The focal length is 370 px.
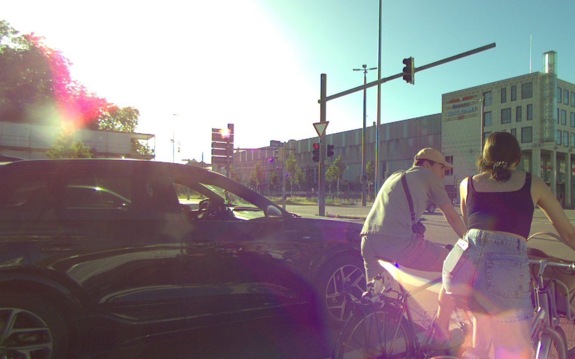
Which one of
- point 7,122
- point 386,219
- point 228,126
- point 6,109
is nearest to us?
point 386,219

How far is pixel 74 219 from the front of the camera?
281 cm

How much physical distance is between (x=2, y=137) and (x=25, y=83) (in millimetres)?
10174

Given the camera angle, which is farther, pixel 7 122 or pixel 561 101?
pixel 561 101

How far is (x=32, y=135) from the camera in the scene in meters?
42.1

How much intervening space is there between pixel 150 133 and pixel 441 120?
2114 inches

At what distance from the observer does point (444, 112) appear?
237ft

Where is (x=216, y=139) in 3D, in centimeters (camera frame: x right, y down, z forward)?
(-617, -336, 3296)

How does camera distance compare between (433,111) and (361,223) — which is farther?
(433,111)

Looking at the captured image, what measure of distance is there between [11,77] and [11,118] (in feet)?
25.9

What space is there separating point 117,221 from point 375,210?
2020mm

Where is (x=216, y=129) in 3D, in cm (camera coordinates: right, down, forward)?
(-617, -419, 3314)

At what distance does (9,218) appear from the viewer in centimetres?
263

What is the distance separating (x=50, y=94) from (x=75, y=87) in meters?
6.37

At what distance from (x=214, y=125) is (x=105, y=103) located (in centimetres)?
5004

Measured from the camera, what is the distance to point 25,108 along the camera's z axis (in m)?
47.2

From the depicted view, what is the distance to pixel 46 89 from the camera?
48441mm

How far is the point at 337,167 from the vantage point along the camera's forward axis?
43875 millimetres

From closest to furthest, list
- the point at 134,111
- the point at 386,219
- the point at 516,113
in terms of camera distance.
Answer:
1. the point at 386,219
2. the point at 516,113
3. the point at 134,111

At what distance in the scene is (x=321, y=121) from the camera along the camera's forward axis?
1622 centimetres

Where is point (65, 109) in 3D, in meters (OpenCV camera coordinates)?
(-32.60, -9.95, 56.73)

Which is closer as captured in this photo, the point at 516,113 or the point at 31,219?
the point at 31,219

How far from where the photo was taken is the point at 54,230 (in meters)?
2.54
